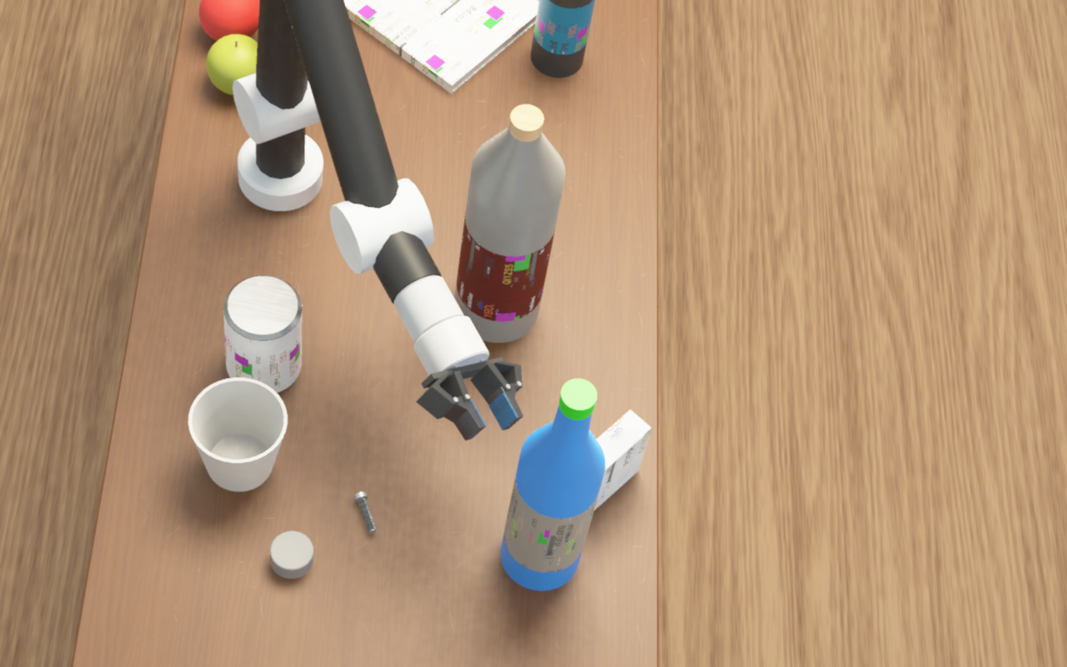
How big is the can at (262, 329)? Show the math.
True size ≈ 10.5 cm
Endpoints: (262, 275), (262, 382)
Apparent size = 382 − 275 = 107 px
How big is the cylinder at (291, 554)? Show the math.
True size ≈ 4.4 cm
Endpoints: (291, 531), (291, 578)
Apparent size = 578 − 531 = 47 px
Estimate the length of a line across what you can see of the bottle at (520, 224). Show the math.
True size ≈ 8.5 cm
Endpoints: (465, 217), (554, 229)
Apparent size = √((554 − 465)² + (229 − 217)²) = 90 px
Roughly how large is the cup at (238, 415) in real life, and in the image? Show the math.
True size ≈ 10.3 cm
Endpoints: (215, 482), (252, 379)
Apparent size = √((252 − 215)² + (482 − 379)²) = 109 px
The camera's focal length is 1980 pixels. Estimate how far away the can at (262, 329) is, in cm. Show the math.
Depth = focal length × true size ÷ apparent size = 1980 × 10.5 ÷ 107 = 194.3 cm
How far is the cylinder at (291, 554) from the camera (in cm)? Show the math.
Depth = focal length × true size ÷ apparent size = 1980 × 4.4 ÷ 47 = 185.4 cm
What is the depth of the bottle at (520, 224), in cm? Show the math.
Depth = focal length × true size ÷ apparent size = 1980 × 8.5 ÷ 90 = 187.0 cm
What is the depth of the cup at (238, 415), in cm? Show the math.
Depth = focal length × true size ÷ apparent size = 1980 × 10.3 ÷ 109 = 187.1 cm
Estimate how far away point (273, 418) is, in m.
1.883
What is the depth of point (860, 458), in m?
2.974
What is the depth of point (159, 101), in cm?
319.5
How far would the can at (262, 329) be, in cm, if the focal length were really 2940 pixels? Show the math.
Depth = focal length × true size ÷ apparent size = 2940 × 10.5 ÷ 107 = 288.5 cm
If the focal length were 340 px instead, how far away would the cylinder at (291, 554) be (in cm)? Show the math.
Depth = focal length × true size ÷ apparent size = 340 × 4.4 ÷ 47 = 31.8 cm
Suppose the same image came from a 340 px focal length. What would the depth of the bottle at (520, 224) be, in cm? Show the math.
Depth = focal length × true size ÷ apparent size = 340 × 8.5 ÷ 90 = 32.1 cm
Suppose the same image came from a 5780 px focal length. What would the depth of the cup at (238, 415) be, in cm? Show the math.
Depth = focal length × true size ÷ apparent size = 5780 × 10.3 ÷ 109 = 546.2 cm
